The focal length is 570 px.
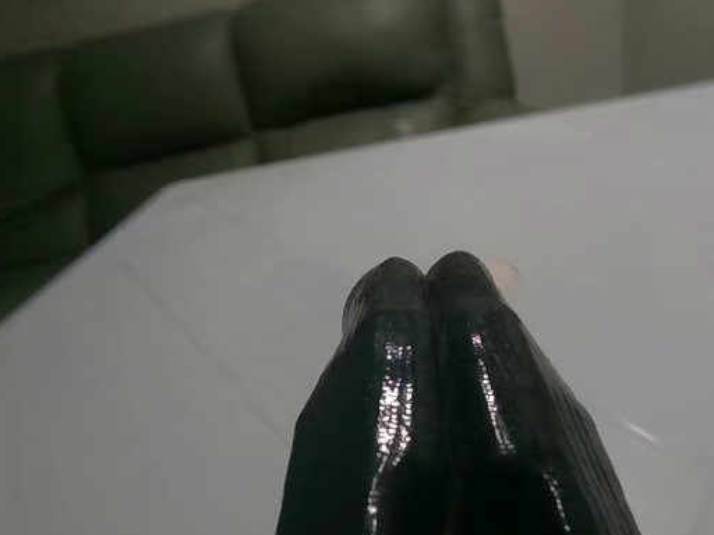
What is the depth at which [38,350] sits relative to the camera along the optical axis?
0.390 metres

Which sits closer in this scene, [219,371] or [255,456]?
[255,456]

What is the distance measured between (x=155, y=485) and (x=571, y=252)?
0.263 metres

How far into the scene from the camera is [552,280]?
0.325 m

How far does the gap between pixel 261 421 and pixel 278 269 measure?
166 millimetres

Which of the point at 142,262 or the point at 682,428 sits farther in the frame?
the point at 142,262

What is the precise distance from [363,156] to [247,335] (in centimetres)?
50.4

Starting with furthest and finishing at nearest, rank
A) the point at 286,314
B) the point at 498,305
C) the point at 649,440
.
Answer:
the point at 286,314, the point at 649,440, the point at 498,305

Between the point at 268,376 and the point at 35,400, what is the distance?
5.52 inches

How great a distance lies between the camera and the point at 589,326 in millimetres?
280

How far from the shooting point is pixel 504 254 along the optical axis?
1.199 ft

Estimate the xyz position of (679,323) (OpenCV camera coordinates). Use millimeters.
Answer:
(156, 27, 267)

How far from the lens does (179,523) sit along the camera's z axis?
22.8 centimetres

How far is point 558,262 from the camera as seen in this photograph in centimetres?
34.2

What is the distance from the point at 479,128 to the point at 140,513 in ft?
2.281

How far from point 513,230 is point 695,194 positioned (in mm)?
130

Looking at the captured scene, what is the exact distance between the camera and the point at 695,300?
0.279 meters

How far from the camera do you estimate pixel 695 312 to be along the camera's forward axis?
0.271 metres

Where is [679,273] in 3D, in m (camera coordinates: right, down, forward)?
(0.178, 0.004, 0.303)

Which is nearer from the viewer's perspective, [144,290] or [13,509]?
[13,509]

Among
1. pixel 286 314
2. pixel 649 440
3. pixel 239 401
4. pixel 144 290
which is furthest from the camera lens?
pixel 144 290

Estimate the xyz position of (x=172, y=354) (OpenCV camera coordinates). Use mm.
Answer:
(-110, 52, 344)

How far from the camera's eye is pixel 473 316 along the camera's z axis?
0.072m
